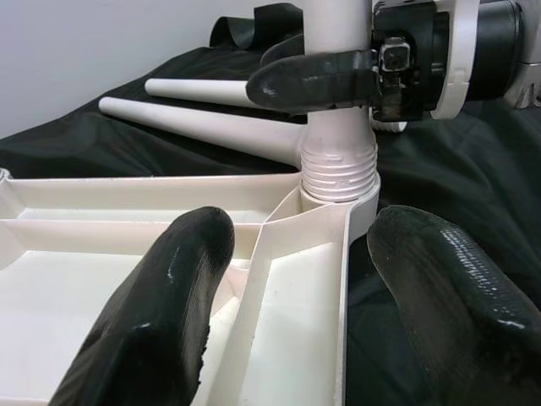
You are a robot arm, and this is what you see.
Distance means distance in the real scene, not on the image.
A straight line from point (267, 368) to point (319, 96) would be 13.4 centimetres long.
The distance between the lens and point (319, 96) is 16.4 centimetres.
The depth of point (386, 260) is 9.0 centimetres.
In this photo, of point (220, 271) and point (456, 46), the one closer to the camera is point (220, 271).
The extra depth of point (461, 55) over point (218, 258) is 6.3 centimetres.
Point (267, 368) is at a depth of 16.3 centimetres.
